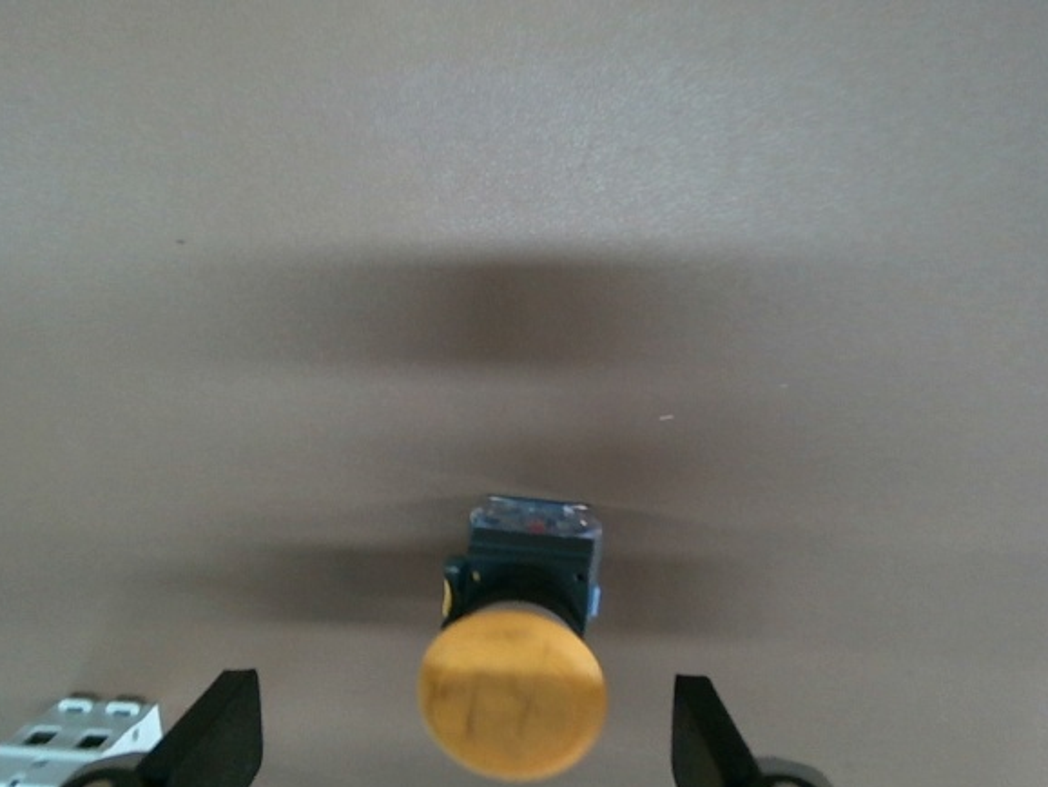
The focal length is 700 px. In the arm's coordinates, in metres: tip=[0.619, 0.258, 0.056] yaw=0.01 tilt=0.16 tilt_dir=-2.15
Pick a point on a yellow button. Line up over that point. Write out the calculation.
Yellow button: pixel (512, 693)
Where the gripper would land: (473, 693)
Gap right in the image ≈ 0.011 m
Gap up in the image ≈ 0.016 m
Image right, in the arm's axes = (cos(yaw), sin(yaw)) = (cos(0.01), sin(0.01)) = (1.000, 0.010)
Image up, in the arm's axes = (-sin(yaw), cos(yaw)) = (-0.010, 1.000)
Move = gap right × image right + gap up × image up = 0.011 × (1.000, 0.010) + 0.016 × (-0.010, 1.000) = (0.011, 0.016) m
Goal = tip + move = (0.619, 0.258) + (0.011, 0.016) = (0.630, 0.274) m
Distance to move = √(0.011² + 0.016²) = 0.019 m
Lined up to begin with (within 0.02 m)? 0.019 < 0.02, so yes
